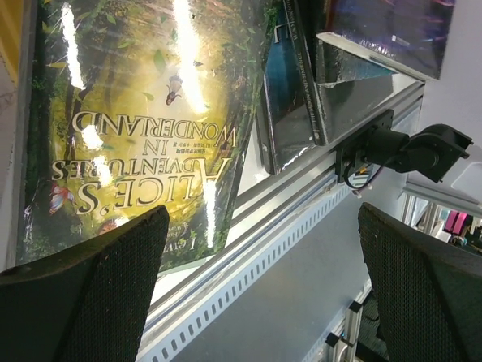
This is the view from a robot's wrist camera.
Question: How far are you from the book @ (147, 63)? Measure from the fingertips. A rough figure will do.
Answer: 0.10 m.

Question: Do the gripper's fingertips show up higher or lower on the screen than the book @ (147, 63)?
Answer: Lower.

